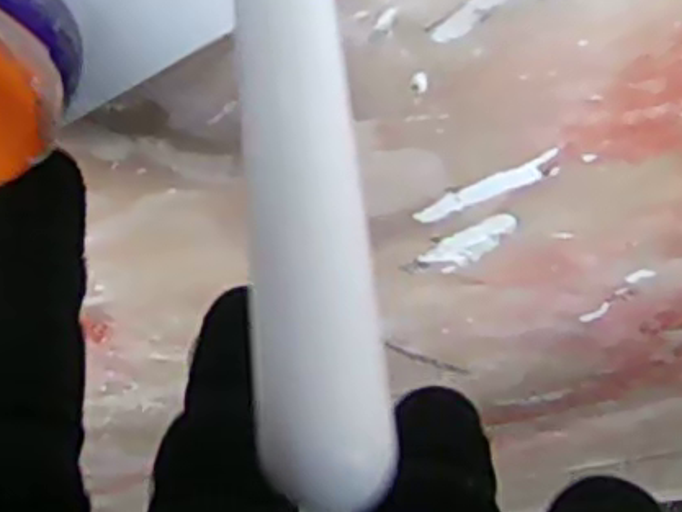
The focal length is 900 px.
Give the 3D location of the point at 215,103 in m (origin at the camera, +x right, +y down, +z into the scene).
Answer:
(-0.028, -0.033, 0.191)

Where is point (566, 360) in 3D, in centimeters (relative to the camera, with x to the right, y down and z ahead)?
(8.4, 3.9, 38.0)

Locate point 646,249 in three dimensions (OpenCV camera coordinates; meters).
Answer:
(0.088, -0.003, 0.293)

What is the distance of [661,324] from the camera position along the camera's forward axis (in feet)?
1.17

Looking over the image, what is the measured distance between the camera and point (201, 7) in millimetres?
147

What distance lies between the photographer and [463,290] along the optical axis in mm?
302

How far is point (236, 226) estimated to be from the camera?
0.794 ft

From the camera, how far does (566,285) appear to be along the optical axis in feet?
1.02

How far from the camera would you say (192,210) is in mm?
230

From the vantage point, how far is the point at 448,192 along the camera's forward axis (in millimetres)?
242

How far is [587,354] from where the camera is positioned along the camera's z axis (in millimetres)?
376

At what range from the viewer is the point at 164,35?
15.1 centimetres
